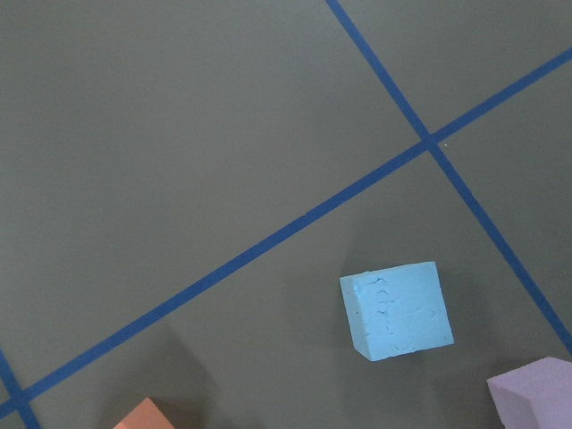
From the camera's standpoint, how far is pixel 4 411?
323 millimetres

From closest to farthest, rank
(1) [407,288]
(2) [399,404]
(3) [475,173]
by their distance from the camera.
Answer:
(1) [407,288]
(2) [399,404]
(3) [475,173]

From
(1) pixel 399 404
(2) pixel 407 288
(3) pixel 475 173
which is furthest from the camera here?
(3) pixel 475 173

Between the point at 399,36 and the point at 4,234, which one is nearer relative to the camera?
the point at 4,234

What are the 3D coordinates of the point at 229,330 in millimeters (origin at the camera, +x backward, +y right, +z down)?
(-340, -46, 93)

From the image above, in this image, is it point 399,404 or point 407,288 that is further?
point 399,404

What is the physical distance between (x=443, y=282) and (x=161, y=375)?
0.24m

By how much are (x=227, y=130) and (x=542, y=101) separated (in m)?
0.29

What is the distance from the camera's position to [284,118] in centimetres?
36.9

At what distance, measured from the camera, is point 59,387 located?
1.073 feet

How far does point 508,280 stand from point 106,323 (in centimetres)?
33.9

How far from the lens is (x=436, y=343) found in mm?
285

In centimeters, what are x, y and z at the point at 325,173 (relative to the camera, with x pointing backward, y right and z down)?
(-36.3, 3.5, -3.7)

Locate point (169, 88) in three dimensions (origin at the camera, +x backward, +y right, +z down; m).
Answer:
(-0.368, -0.104, -0.113)

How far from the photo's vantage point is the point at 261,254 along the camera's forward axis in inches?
13.80

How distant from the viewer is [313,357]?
0.34m

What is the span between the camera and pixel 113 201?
1.152 feet

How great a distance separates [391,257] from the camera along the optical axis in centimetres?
35.5

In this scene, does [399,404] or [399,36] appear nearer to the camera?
[399,404]

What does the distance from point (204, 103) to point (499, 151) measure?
0.27 metres

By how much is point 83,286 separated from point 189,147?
0.473 feet

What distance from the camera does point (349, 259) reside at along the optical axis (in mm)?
353

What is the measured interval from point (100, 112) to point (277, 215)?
0.588ft
